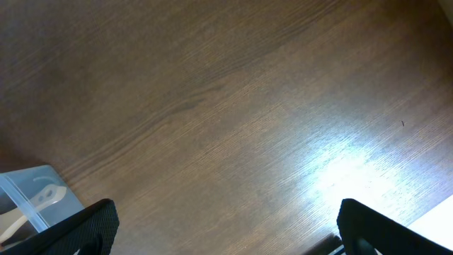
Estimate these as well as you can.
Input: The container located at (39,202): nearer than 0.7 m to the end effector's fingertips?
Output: yes
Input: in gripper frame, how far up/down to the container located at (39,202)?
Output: 0.133 m down
